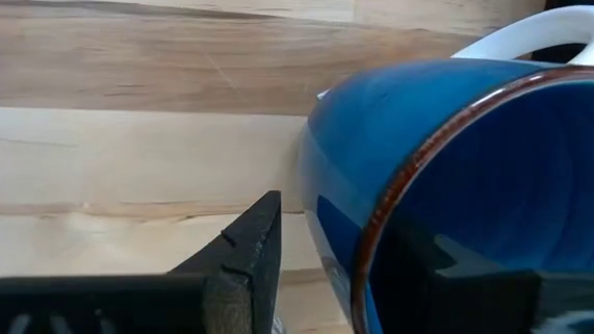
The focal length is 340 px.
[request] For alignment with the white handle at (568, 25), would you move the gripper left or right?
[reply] right
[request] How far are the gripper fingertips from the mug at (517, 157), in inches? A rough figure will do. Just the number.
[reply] 3
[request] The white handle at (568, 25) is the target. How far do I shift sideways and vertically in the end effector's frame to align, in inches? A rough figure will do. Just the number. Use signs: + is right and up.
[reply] (3, 2)
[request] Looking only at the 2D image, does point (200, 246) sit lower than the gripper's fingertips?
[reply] yes
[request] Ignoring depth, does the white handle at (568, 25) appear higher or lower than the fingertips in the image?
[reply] higher
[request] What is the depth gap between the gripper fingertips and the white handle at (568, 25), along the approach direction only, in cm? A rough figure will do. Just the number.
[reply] 2
